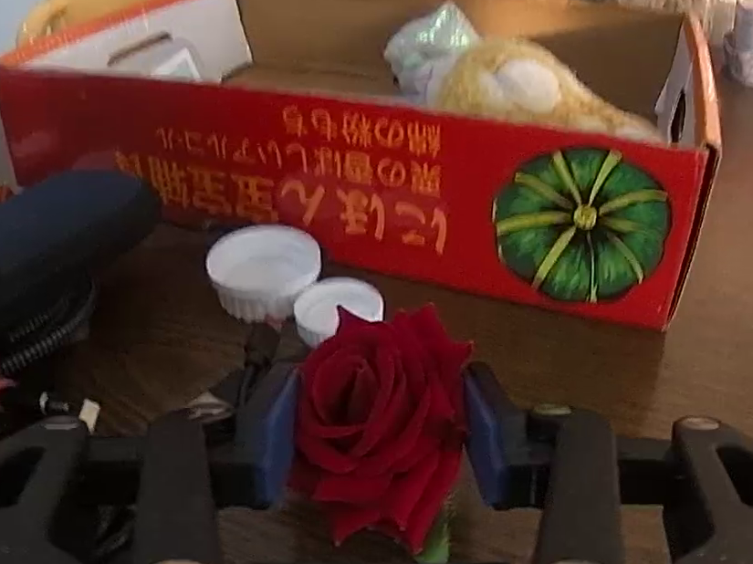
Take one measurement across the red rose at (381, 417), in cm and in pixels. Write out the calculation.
Physical span ≈ 4.1 cm
Endpoints: (373, 528), (389, 320)
Span in pixels = √((389 - 373)² + (528 - 320)²) = 209 px
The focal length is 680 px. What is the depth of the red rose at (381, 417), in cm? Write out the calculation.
Distance from the camera = focal length × physical span / span in pixels = 680 × 4.1 / 209 = 13.3 cm
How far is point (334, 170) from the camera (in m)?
0.243
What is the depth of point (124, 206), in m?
0.214
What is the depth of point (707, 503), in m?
0.067
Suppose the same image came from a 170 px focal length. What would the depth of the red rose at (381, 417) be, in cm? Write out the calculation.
Distance from the camera = focal length × physical span / span in pixels = 170 × 4.1 / 209 = 3.3 cm
